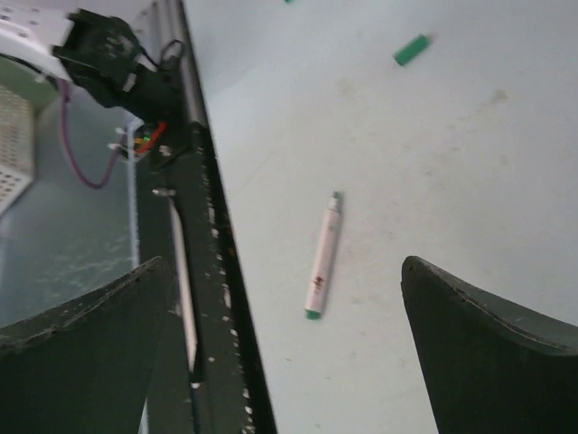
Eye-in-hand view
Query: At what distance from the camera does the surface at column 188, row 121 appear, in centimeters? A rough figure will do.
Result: About 51 cm
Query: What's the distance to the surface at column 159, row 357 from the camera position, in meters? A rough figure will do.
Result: About 0.39 m
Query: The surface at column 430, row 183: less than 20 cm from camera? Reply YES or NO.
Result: NO
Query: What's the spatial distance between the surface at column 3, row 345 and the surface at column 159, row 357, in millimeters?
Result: About 353 mm
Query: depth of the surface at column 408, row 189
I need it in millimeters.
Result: About 317 mm
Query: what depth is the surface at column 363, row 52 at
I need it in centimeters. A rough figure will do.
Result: About 40 cm
